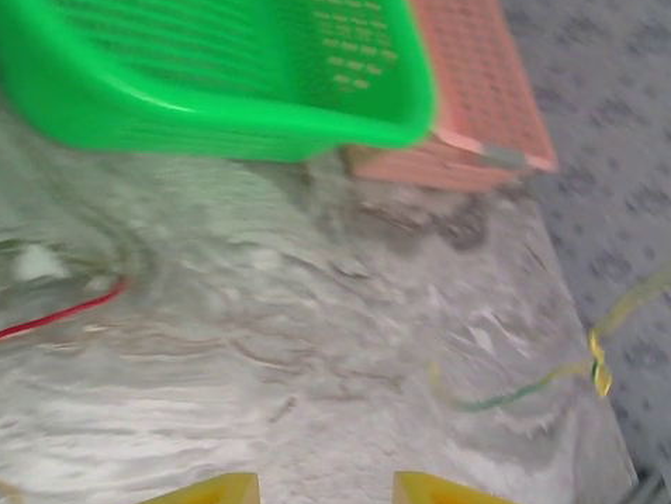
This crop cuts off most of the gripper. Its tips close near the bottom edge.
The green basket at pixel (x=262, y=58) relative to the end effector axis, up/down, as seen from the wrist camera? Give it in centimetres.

Up 5.5cm

